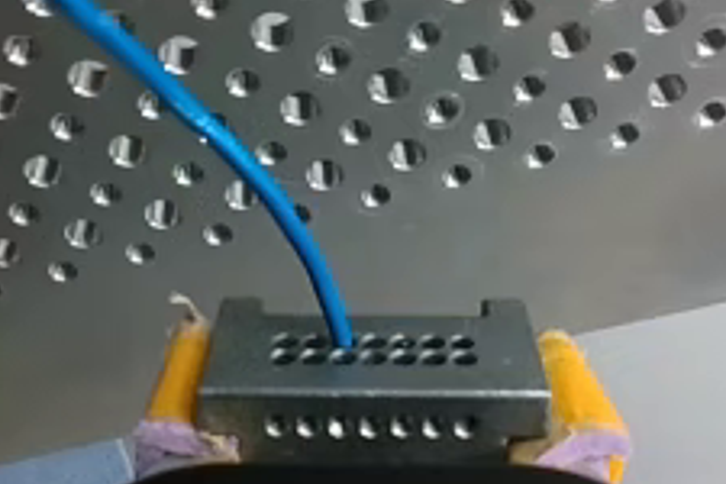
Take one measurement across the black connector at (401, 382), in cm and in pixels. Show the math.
Real size ≈ 4.0 cm
Edge pixels: (201, 382), (546, 382)
Size in the image = 546 - 201 = 345 px
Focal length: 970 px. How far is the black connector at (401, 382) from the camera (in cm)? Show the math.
Depth = focal length · real size / size in the image = 970 · 4.0 / 345 = 11.2 cm
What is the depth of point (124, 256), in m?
0.24
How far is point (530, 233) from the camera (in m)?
0.25
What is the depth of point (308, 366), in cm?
11.5
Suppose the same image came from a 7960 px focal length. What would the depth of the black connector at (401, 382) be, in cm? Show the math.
Depth = focal length · real size / size in the image = 7960 · 4.0 / 345 = 92.3 cm
